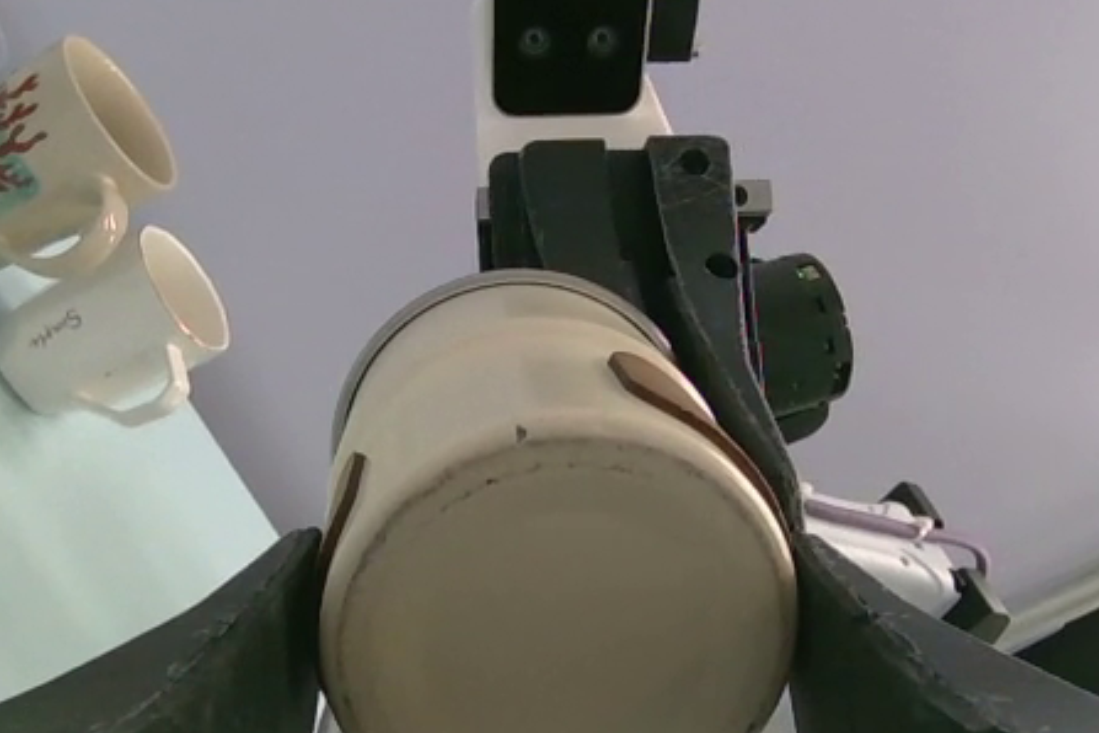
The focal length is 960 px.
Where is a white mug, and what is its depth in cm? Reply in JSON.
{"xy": [116, 333], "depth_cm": 53.7}
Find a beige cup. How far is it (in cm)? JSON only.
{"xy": [47, 161], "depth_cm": 50.1}
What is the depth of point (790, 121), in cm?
78.5
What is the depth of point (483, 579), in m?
0.12
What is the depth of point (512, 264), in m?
0.24
